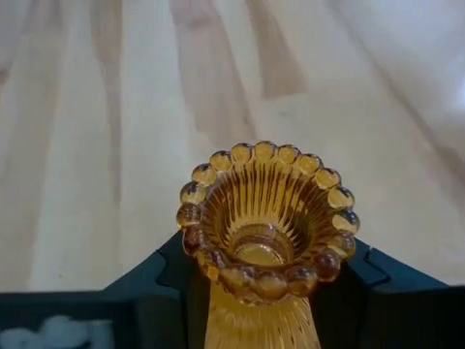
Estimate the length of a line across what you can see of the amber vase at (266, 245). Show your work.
True size: about 4.0 cm
Opposite edges: (183, 246), (354, 244)
Apparent size = sqrt((354 - 183)^2 + (246 - 244)^2) = 171 px
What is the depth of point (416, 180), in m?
0.17
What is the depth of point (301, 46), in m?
0.25
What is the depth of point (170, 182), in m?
0.18
